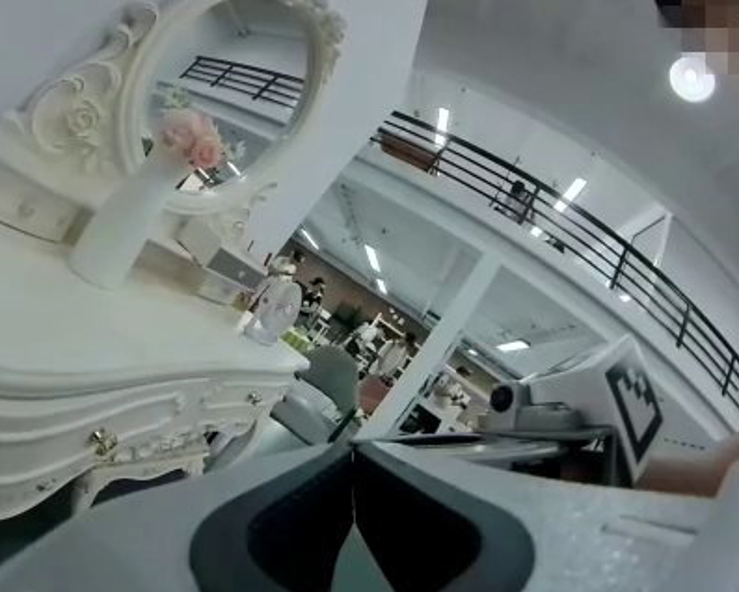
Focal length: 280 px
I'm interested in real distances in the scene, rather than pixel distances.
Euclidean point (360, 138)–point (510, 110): 157.6 inches
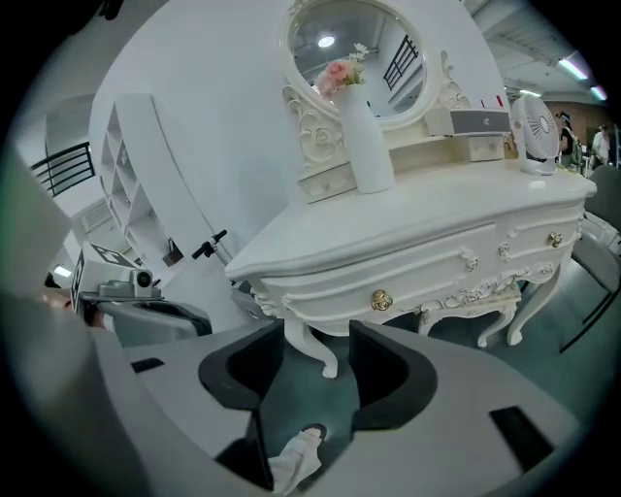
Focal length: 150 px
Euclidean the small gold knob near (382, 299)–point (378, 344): 5.8 inches
